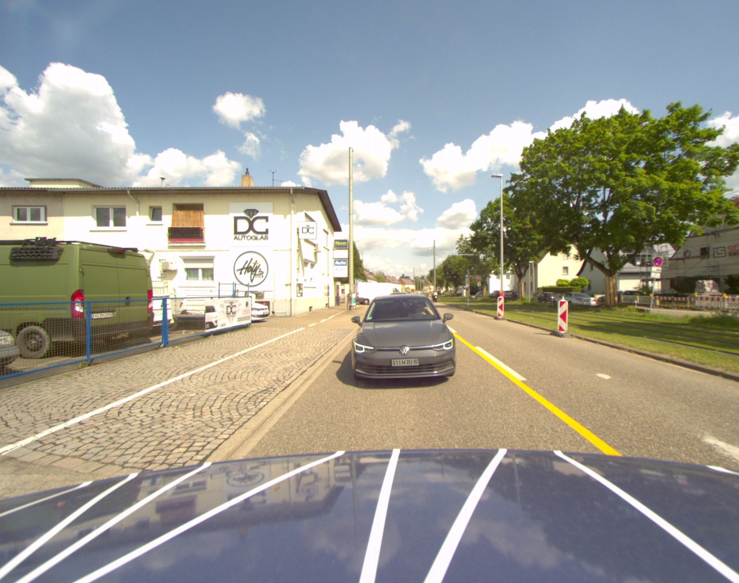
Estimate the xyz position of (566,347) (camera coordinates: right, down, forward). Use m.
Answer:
(6.14, 1.74, 9.21)

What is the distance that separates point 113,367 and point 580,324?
55.6 feet

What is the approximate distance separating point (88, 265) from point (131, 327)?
5.99 ft

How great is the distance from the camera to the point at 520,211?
24.1 meters

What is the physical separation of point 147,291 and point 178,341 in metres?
2.18

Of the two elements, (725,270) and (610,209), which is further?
(725,270)

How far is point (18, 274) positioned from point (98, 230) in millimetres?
14796

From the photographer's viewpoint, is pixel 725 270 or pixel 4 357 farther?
pixel 725 270

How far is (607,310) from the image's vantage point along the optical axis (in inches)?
759

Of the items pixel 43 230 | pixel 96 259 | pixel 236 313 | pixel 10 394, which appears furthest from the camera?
pixel 43 230

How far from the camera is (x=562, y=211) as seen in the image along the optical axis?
21424 millimetres

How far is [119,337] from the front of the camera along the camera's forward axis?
7.23 m

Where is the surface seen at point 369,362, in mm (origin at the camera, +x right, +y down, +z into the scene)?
(29, 1092, 4869)

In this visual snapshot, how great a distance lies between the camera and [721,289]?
2382 centimetres

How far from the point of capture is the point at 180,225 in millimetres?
18744

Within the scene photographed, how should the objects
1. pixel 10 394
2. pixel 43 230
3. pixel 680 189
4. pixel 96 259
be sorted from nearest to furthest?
pixel 10 394 < pixel 96 259 < pixel 680 189 < pixel 43 230

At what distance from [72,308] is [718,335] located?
18.9 m

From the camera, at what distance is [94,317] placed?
677 cm

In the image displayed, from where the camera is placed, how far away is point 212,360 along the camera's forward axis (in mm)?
7707

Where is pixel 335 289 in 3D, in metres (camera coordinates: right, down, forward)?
(-2.97, -0.13, 29.86)

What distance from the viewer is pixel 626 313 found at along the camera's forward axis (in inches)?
703

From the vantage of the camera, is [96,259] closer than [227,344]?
Yes

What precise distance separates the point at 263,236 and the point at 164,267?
564 cm
